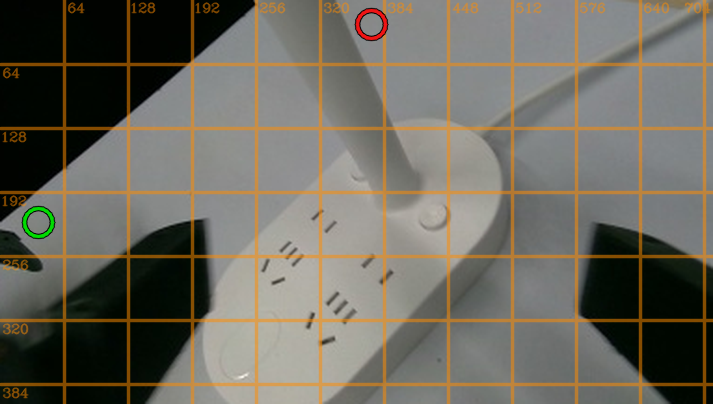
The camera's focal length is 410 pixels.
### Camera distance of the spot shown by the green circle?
387 mm

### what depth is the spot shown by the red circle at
354 mm

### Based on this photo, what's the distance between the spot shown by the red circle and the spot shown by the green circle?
368 mm

